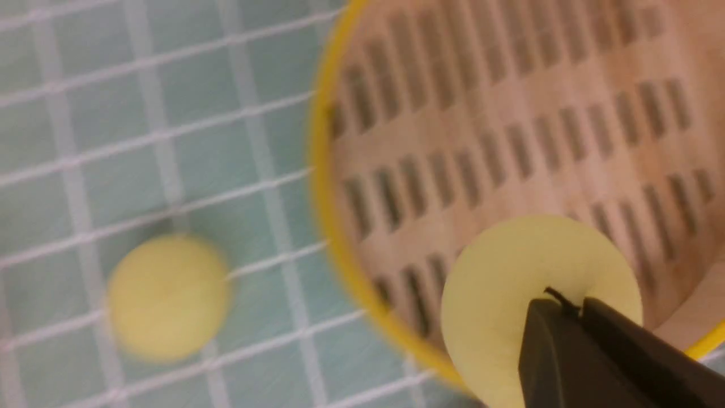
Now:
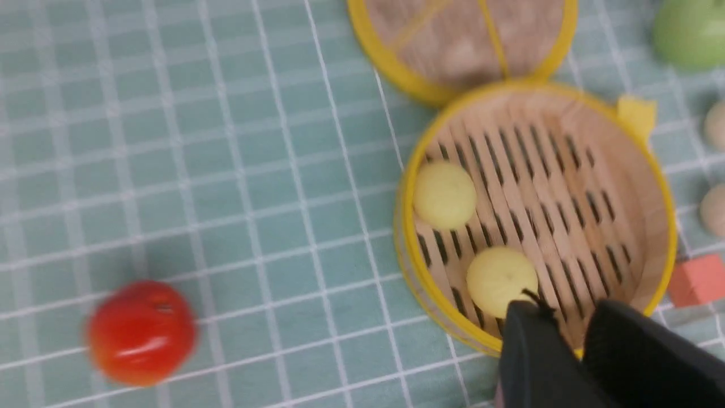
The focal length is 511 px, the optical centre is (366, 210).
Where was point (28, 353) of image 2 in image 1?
out of view
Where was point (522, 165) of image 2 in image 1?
[534, 44]
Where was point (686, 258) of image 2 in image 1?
out of view
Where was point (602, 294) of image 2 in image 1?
[666, 265]
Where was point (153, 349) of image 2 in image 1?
out of view
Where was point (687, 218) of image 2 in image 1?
out of view
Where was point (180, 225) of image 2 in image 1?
out of view
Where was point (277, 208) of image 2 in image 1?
[113, 139]
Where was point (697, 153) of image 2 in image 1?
out of view
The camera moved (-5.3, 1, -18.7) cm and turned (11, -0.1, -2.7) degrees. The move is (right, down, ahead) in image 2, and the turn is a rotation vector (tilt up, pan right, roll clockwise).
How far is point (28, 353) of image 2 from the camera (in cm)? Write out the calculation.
In image 1: out of view, so can't triangulate
Depth ≈ 41.7 cm
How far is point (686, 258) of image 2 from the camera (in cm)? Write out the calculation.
In image 1: out of view, so can't triangulate
Depth ≈ 47.2 cm
